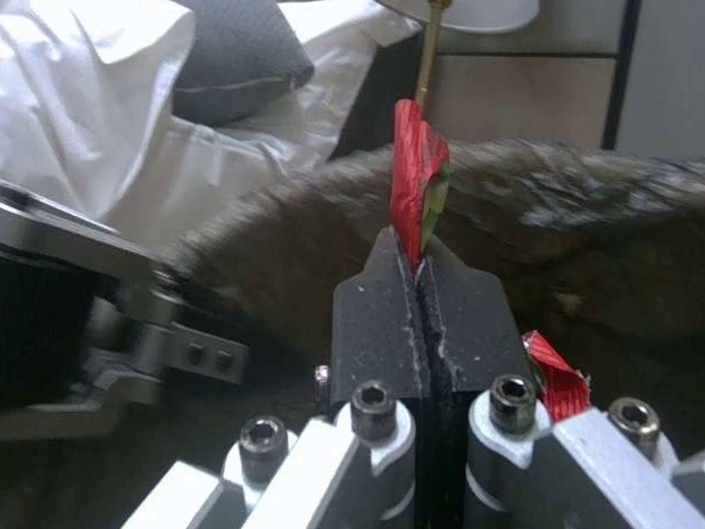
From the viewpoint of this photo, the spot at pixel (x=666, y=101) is 642 millimetres away.
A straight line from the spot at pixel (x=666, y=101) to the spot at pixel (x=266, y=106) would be 526 millimetres long.
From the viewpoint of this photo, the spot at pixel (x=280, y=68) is 787 millimetres away.
